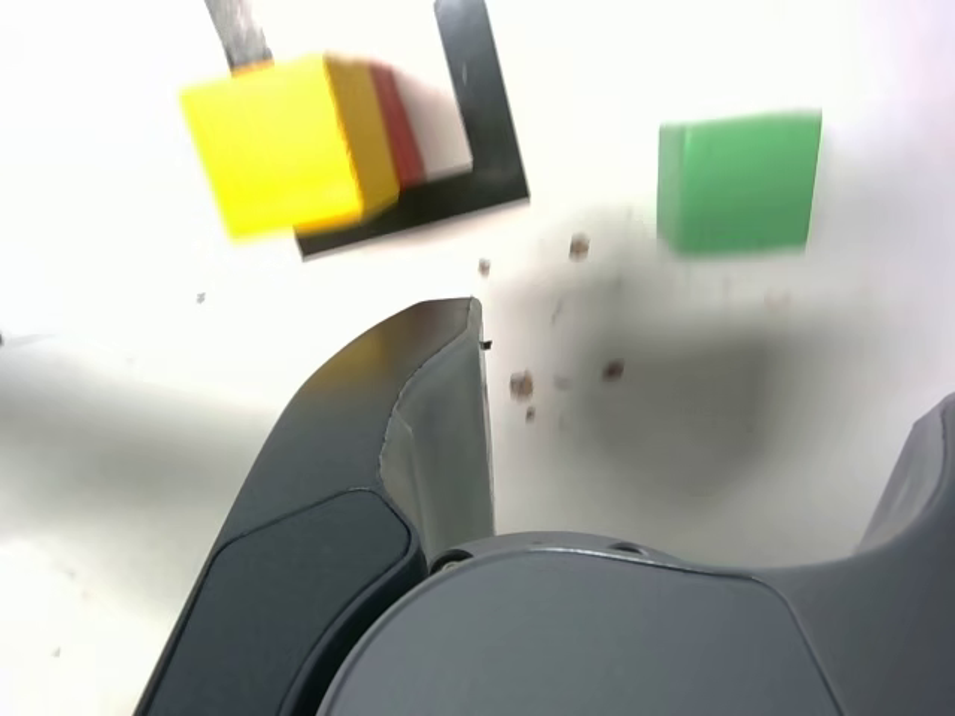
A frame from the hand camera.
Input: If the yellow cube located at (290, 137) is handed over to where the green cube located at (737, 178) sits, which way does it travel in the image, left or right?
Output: right
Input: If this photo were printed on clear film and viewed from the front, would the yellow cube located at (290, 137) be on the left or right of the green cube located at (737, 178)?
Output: left
